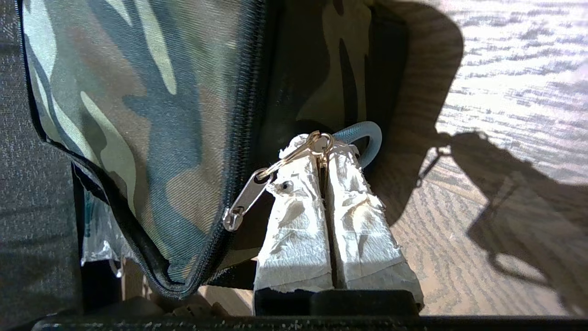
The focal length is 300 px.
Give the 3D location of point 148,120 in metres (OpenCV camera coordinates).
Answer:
(-0.091, -0.028, 0.181)

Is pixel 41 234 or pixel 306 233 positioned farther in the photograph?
pixel 41 234

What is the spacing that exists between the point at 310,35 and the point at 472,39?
0.447 ft

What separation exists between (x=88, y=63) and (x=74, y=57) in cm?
2.3

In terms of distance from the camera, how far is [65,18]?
8.34 inches

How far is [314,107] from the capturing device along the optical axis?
0.498 ft

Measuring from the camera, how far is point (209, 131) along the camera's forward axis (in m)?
0.143

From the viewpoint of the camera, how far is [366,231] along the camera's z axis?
0.085 m

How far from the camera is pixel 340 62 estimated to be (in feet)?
0.517

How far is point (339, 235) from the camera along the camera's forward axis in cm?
8.5

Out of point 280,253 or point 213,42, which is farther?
point 213,42

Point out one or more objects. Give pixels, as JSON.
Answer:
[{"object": "small metal ring", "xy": [315, 138]}]

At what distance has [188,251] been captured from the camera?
172 millimetres

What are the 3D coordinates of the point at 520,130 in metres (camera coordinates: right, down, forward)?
(0.146, -0.023, 0.192)

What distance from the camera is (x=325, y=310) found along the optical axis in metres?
0.065

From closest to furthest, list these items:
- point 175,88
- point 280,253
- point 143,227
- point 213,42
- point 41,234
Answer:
point 280,253 → point 213,42 → point 175,88 → point 143,227 → point 41,234

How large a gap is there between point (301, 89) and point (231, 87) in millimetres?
33

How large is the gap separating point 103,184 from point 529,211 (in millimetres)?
326
